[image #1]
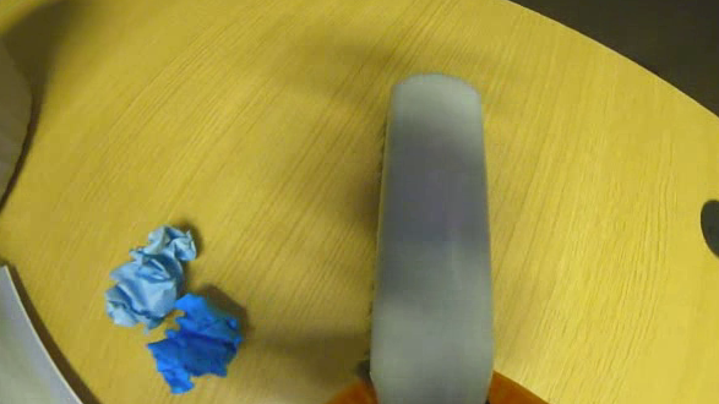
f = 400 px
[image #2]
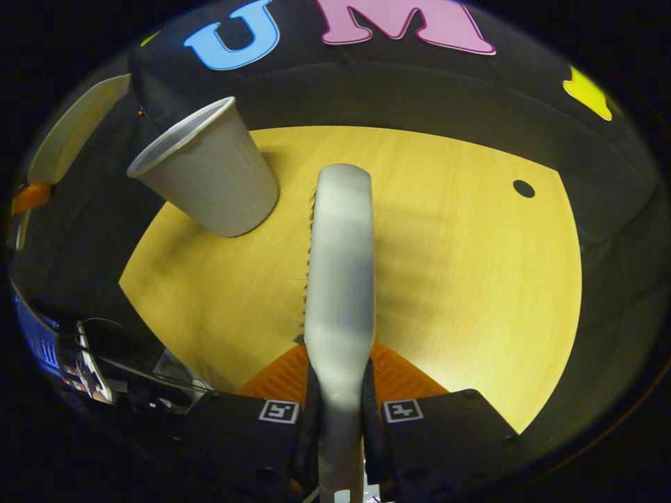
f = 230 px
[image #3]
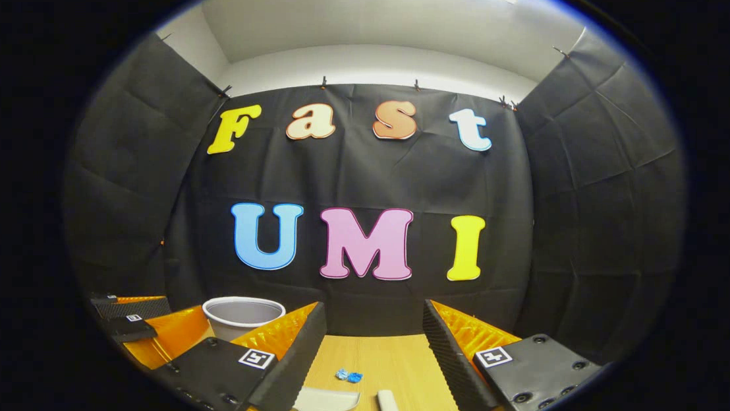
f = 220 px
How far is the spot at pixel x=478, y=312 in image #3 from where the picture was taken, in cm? 70.9 centimeters.
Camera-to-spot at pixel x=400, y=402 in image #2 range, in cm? Maybe 6.5 centimeters.
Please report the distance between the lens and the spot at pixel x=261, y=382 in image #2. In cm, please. It's roughly 8.6 centimeters from the lens.
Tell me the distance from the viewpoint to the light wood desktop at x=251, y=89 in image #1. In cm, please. Maybe 22.5 centimeters.
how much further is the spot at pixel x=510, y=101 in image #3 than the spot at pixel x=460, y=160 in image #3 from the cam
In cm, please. by 17.0 centimeters
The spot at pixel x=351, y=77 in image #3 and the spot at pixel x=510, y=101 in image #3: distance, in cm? Around 106.1 centimeters.
